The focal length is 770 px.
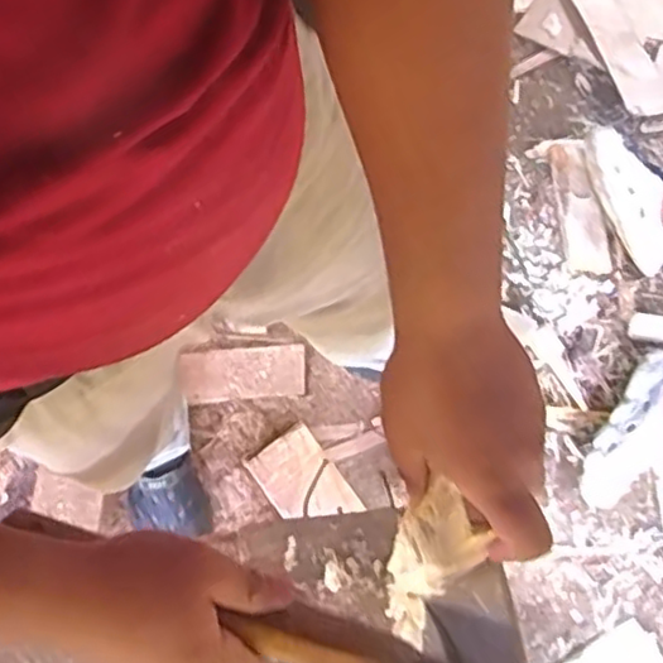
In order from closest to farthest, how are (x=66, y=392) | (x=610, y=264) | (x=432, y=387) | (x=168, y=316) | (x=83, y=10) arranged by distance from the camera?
1. (x=83, y=10)
2. (x=168, y=316)
3. (x=432, y=387)
4. (x=66, y=392)
5. (x=610, y=264)

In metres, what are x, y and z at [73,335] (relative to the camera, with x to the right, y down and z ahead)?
(-0.128, 0.001, 0.374)

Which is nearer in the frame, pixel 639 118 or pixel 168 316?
pixel 168 316

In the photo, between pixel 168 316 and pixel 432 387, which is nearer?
pixel 168 316

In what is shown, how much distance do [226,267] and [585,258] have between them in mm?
1170

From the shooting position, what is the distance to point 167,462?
47.33 inches

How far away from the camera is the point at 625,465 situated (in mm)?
1306

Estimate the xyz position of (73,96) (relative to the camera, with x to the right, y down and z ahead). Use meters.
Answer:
(-0.090, -0.082, 0.255)

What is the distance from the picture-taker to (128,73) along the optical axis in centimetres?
26.4

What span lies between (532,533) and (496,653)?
9.7cm

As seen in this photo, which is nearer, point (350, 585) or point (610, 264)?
point (350, 585)

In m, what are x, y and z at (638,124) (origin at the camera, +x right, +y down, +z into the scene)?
(0.601, -0.412, 1.519)

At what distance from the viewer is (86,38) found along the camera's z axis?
0.246 metres

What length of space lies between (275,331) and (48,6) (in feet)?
3.739

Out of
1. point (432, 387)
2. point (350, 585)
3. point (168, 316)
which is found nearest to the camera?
point (168, 316)

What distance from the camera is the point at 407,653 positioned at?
463 mm

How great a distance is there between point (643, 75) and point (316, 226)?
1.196m

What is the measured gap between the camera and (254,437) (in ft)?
4.332

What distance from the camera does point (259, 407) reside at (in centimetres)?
132.5

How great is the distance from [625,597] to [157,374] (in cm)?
104.4

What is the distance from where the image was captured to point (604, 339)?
1.406 meters

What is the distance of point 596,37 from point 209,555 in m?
1.457

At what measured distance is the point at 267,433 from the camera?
4.329 feet
